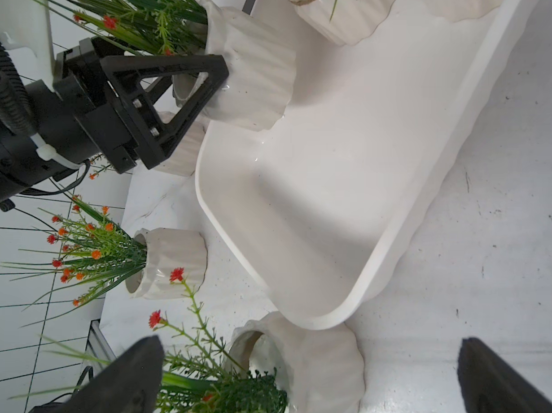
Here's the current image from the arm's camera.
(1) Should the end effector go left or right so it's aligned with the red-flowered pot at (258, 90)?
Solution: left
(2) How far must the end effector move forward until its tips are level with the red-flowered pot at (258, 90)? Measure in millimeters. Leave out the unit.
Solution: 193
